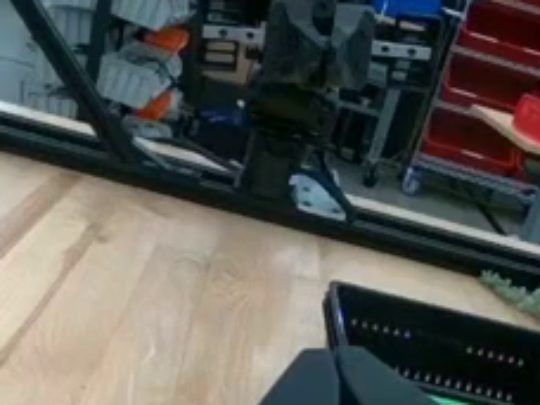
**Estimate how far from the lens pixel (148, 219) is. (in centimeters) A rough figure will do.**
67 centimeters

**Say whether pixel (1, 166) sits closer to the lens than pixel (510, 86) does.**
yes

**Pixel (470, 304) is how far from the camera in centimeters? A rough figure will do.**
68 centimeters

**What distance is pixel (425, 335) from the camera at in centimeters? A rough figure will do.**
47 centimeters

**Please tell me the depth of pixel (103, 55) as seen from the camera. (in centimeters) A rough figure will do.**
291 centimeters

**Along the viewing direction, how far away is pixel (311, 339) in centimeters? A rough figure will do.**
53 centimeters

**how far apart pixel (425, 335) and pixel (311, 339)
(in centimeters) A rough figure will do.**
9 centimeters

